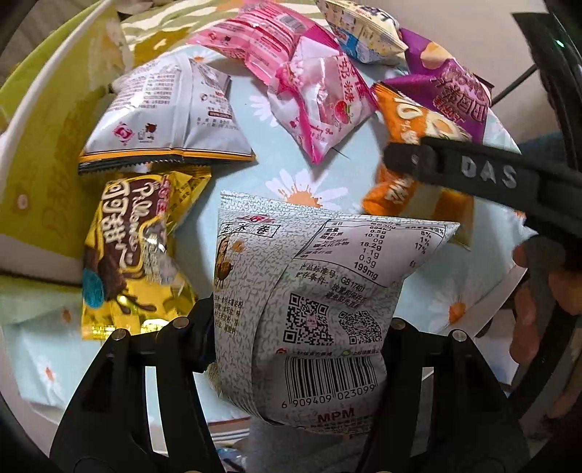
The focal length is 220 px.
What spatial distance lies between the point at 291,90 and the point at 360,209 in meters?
0.11

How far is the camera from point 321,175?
0.17m

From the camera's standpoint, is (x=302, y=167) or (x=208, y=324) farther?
(x=302, y=167)

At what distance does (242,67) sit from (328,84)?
118 millimetres

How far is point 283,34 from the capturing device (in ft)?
0.48

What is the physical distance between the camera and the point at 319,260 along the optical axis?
70 millimetres

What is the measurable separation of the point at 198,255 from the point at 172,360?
0.313 feet

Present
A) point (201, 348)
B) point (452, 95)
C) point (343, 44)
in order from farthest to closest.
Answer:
point (343, 44) > point (452, 95) > point (201, 348)

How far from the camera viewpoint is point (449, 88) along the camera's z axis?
138 millimetres

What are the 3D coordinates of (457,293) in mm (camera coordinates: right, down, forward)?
(143, 57, 144)

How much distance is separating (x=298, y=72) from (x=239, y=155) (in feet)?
0.28

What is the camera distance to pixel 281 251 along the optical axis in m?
0.08

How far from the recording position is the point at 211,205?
0.15m

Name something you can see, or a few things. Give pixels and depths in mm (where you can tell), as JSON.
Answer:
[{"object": "grey corn-roll packet", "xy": [312, 298], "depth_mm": 66}, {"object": "yellow cocoa packet", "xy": [131, 251]}]

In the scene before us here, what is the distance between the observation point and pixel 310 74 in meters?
0.15

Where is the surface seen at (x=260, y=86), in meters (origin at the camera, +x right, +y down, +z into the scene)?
(-0.030, -0.144, 0.194)

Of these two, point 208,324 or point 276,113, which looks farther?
point 276,113

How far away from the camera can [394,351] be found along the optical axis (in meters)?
0.07
